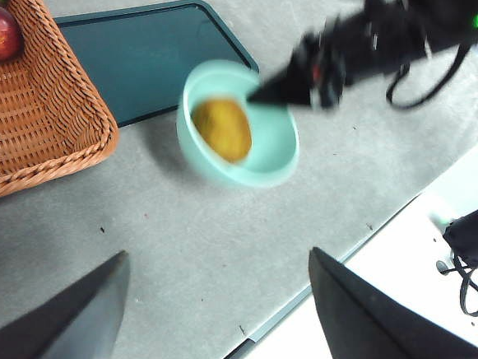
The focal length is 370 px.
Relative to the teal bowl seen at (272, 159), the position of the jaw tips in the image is lower.
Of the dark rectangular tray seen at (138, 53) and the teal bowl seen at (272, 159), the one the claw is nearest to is the teal bowl.
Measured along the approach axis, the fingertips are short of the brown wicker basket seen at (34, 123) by 254 millimetres.
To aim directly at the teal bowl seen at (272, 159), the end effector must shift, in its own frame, down.
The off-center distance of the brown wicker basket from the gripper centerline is 183 millimetres to the left.
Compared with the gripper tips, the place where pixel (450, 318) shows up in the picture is lower.
